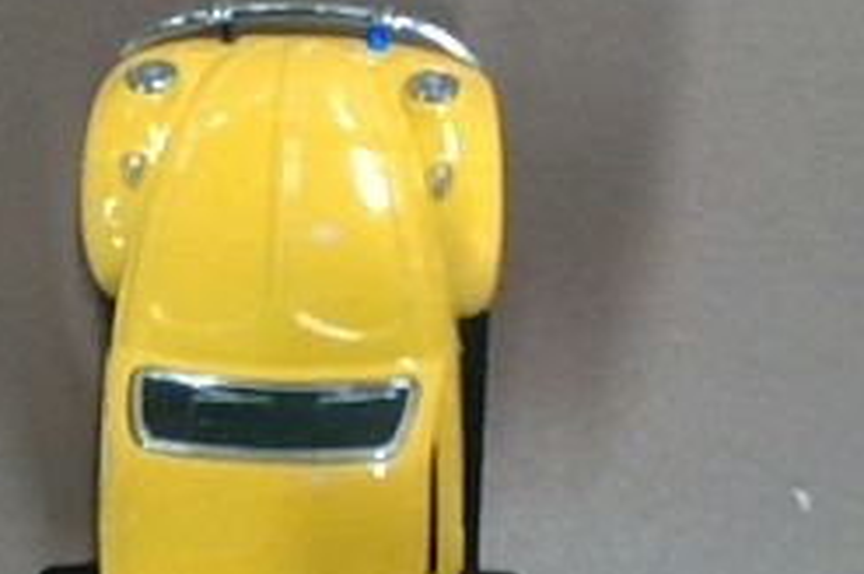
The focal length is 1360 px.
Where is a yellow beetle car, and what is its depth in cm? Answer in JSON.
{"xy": [292, 159], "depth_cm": 13.4}
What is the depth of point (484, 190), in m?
0.14
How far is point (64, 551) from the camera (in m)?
0.17
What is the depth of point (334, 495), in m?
0.13
